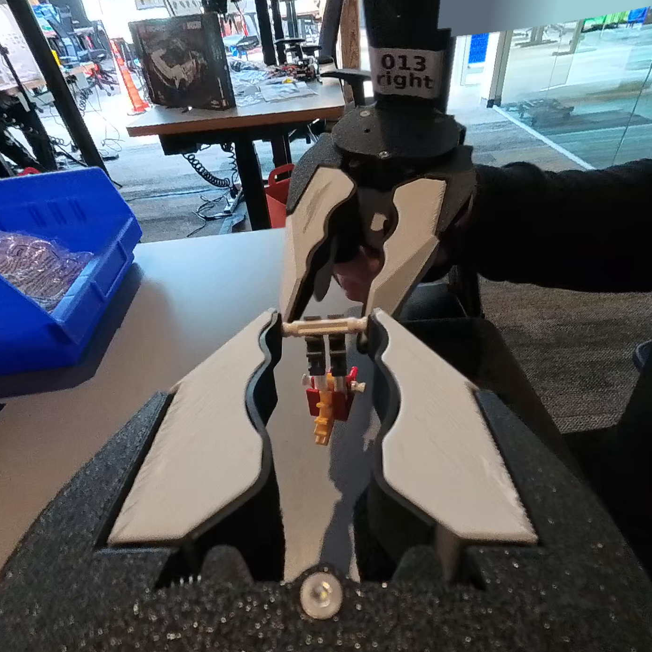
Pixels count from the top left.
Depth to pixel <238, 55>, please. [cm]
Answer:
504.0 centimetres.
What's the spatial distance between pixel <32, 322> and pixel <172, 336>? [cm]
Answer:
10.2 centimetres.
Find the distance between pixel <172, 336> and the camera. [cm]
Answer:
35.0 centimetres.
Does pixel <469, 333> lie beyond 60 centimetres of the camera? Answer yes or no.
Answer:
No.
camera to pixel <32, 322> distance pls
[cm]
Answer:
29.1 centimetres.
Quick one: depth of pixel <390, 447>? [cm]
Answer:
7.6 centimetres.
